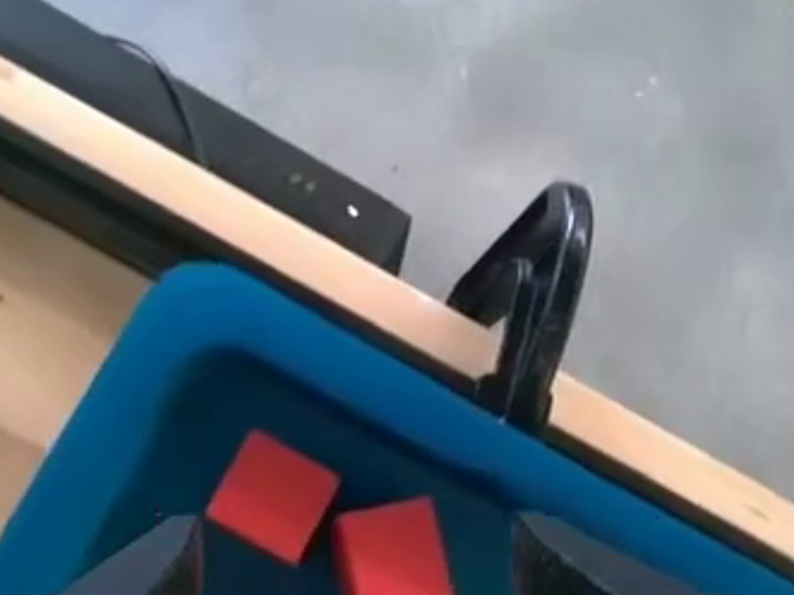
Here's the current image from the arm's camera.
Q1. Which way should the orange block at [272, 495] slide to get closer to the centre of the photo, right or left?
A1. Right

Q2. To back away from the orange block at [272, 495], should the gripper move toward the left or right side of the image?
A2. Right

